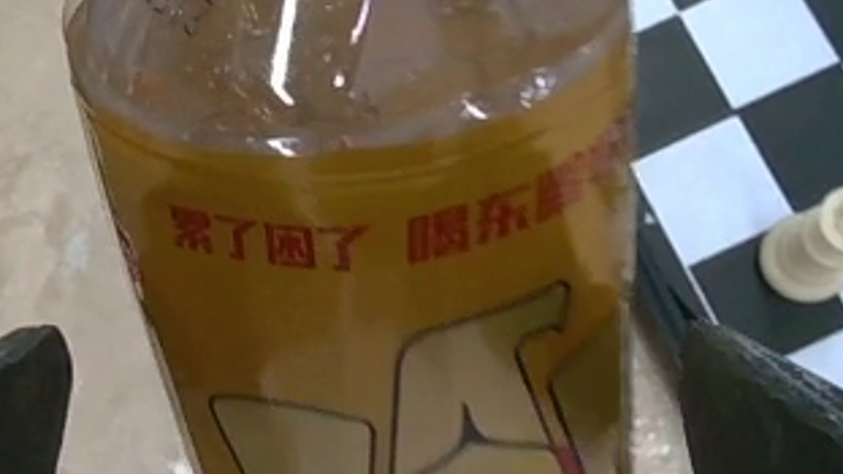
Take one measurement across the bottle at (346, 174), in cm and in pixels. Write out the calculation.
Actual span ~ 5.6 cm
Opposite edges: (119, 238), (631, 95)
Span in the image = sqrt((631 - 119)**2 + (238 - 95)**2) = 532 px
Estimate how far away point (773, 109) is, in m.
0.32
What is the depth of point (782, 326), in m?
0.31
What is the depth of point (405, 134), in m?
0.10
